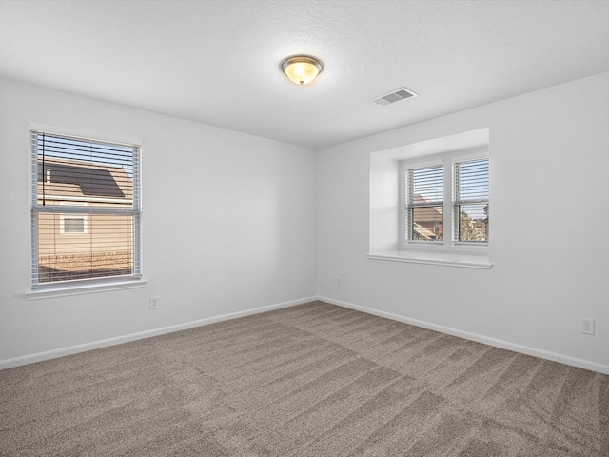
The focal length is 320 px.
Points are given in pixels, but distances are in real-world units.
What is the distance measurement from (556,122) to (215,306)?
4.24 meters

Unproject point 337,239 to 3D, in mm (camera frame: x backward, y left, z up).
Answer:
(-5098, -529, -176)

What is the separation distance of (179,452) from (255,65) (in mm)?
2705

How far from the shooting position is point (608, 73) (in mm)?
2658

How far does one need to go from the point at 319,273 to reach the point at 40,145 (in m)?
3.97

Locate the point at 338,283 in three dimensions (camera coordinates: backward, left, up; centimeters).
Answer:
(-507, -54, -88)

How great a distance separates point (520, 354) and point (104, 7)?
4.34 metres

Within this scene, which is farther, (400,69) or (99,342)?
(99,342)

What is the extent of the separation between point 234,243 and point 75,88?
240 cm

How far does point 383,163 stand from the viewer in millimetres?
4777

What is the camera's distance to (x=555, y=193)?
2941 mm

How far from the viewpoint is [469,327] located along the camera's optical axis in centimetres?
353

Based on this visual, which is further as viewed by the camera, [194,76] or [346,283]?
[346,283]

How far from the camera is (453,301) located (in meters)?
3.67

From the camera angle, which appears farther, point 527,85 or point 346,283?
point 346,283

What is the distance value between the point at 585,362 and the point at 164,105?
4.74m

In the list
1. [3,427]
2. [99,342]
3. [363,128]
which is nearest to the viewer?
[3,427]

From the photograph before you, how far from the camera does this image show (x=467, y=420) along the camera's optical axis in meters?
2.05

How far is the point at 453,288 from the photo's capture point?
367 cm

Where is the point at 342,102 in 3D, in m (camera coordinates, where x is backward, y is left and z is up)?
(-3.32, -0.39, 1.32)

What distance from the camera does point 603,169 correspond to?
2.70 m

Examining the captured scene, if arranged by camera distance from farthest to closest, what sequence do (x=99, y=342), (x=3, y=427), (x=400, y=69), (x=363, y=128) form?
(x=363, y=128)
(x=99, y=342)
(x=400, y=69)
(x=3, y=427)

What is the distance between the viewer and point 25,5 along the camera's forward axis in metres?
1.87
